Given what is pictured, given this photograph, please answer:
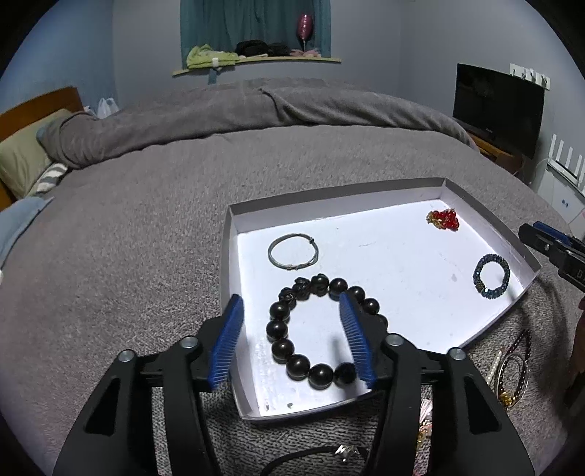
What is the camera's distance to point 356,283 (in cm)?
18.0

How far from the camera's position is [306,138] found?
1.624 ft

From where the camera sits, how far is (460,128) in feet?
2.03

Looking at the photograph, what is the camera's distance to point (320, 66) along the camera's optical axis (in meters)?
1.69

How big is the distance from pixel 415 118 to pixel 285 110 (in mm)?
446

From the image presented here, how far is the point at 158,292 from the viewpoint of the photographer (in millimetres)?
179

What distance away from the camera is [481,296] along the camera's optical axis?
0.15 meters

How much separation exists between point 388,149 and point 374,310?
1.382 ft

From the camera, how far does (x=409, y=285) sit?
0.567 ft

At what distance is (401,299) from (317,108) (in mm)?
624

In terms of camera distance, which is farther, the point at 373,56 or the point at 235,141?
the point at 373,56

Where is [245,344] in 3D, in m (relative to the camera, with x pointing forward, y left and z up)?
(0.137, 0.032, -0.067)

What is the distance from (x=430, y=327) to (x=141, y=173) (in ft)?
1.90

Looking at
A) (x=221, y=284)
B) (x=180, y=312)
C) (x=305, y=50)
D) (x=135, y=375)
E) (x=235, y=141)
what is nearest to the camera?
(x=135, y=375)

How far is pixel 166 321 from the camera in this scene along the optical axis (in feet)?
0.52

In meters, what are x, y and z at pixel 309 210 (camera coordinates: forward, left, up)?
(0.241, -0.018, 0.034)

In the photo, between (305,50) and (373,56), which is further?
(305,50)

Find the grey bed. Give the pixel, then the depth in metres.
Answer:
[128, 238], 0.244 metres

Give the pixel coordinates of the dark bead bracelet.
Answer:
(285, 347)
